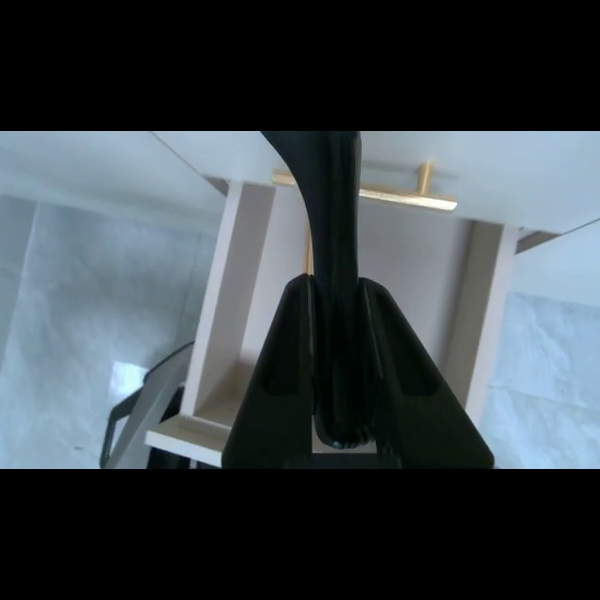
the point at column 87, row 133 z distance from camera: 34.5 cm
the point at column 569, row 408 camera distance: 85.5 cm
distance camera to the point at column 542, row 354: 86.7 cm
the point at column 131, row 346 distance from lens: 105.9 cm
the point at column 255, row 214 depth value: 52.4 cm
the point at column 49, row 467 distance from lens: 112.6 cm
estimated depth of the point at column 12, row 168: 54.7 cm
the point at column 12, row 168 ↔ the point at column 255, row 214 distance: 38.5 cm
